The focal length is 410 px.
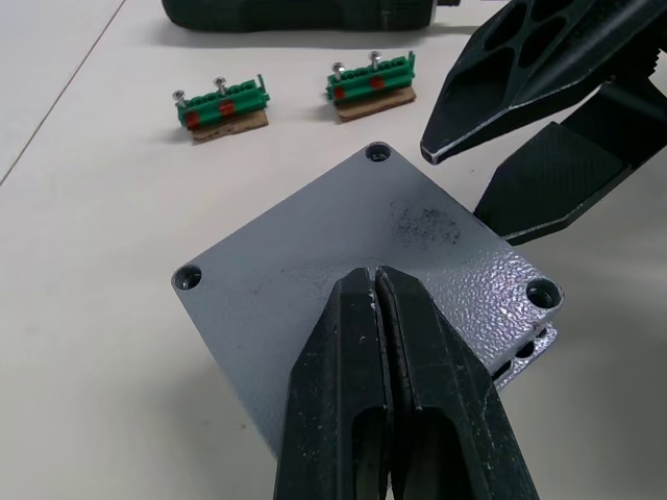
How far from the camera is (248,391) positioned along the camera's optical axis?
9.7cm

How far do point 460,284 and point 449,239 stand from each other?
1.4 cm

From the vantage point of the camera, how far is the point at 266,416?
93 mm

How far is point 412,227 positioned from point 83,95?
241 mm

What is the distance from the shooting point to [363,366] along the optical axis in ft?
0.208

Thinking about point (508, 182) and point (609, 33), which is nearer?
point (609, 33)

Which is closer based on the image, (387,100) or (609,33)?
(609,33)

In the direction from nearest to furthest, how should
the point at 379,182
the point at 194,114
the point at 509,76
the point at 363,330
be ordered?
1. the point at 363,330
2. the point at 509,76
3. the point at 379,182
4. the point at 194,114

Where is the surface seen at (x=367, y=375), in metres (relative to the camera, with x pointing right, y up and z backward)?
(0.005, -0.019, -0.062)

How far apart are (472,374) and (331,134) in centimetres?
17.2

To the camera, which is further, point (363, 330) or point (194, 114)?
point (194, 114)

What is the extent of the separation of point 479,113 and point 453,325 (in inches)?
2.06

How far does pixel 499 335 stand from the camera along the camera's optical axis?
0.096m

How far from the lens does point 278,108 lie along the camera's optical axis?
229mm

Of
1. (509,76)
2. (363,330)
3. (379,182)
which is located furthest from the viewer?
(379,182)

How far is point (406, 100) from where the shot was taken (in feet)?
0.718

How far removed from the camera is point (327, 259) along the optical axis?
0.375ft

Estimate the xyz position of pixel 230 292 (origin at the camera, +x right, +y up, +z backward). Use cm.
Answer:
(-2.8, -1.2, -11.3)

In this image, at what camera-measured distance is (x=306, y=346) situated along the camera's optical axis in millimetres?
70

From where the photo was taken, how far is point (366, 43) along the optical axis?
0.250m

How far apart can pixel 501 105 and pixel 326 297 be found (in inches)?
2.45

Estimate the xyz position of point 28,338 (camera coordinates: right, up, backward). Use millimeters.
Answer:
(-126, -37, -168)

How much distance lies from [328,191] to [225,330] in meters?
0.052
